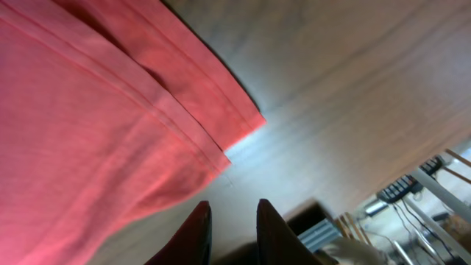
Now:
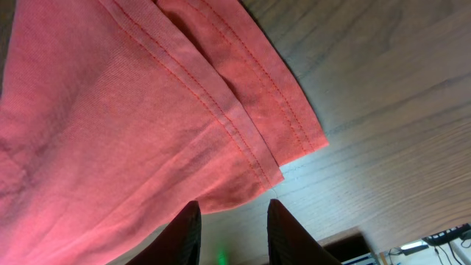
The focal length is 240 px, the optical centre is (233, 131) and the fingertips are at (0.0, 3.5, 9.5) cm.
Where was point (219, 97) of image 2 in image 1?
[144, 89]
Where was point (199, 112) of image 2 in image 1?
[126, 107]
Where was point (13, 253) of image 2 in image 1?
out of view
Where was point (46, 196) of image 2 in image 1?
out of view
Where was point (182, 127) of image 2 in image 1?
[111, 126]
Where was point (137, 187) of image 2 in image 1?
[75, 197]
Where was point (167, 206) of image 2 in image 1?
[113, 211]
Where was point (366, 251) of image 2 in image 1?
[323, 218]
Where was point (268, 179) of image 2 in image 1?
[214, 166]
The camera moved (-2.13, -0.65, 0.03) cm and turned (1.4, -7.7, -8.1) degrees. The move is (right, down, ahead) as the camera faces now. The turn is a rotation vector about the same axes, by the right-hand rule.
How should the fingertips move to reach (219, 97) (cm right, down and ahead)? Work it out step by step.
Match in image 1: (144, 89)
Lens distortion: small
Corrected for the turn = (144, 89) rotated by (-1.4, 7.7, 8.1) degrees = (185, 87)
Disparity in x = 185 - 219 = -34 px
Pixels from centre = 185 - 233 = -48 px
Depth = (focal length · move right - pixels from centre · move ahead) / disparity = (240 · (-2.13) - (-48) · 0.03) / (-34) = (-511.2 - (-1.44)) / (-34) = -509.76 / (-34) = 15.0 cm
Right of the camera = (x - centre x) · depth / focal length = (219 - 233) · 15.0 / 240 = -0.9 cm
Down from the camera = (y - centre y) · depth / focal length = (97 - 131) · 15.0 / 240 = -2.1 cm
From the fingertips = (right, down, depth) - fingertips = (-0.9, -2.1, 15.0) - (0.0, 3.5, 9.5) = (-0.9, -5.6, 5.5) cm
Between the fingers? no
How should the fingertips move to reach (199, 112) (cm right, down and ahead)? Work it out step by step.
Match in image 1: (126, 107)
Lens distortion: small
Corrected for the turn = (126, 107) rotated by (-1.4, 7.7, 8.1) degrees = (167, 102)
Disparity in x = 167 - 199 = -32 px
Pixels from centre = 167 - 233 = -66 px
Depth = (focal length · move right - pixels from centre · move ahead) / disparity = (240 · (-2.13) - (-66) · 0.03) / (-32) = (-511.2 - (-1.98)) / (-32) = -509.22 / (-32) = 15.9 cm
Right of the camera = (x - centre x) · depth / focal length = (199 - 233) · 15.9 / 240 = -2.3 cm
Down from the camera = (y - centre y) · depth / focal length = (112 - 131) · 15.9 / 240 = -1.3 cm
From the fingertips = (right, down, depth) - fingertips = (-2.3, -1.3, 15.9) - (0.0, 3.5, 9.5) = (-2.3, -4.8, 6.4) cm
Between the fingers? no
